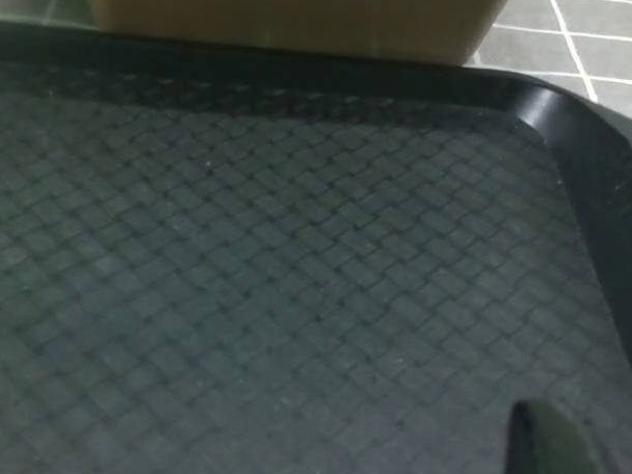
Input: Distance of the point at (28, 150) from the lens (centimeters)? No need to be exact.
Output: About 33 cm
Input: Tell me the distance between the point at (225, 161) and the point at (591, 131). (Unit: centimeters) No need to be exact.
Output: About 14 cm
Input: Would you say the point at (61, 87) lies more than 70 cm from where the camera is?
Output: No
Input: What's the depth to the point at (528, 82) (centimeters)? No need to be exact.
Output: About 38 cm
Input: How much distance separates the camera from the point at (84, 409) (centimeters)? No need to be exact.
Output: About 25 cm
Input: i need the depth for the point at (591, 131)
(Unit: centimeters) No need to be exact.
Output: About 35 cm
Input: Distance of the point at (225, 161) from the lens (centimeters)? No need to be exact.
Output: About 34 cm
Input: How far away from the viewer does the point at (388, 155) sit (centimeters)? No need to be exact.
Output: About 36 cm
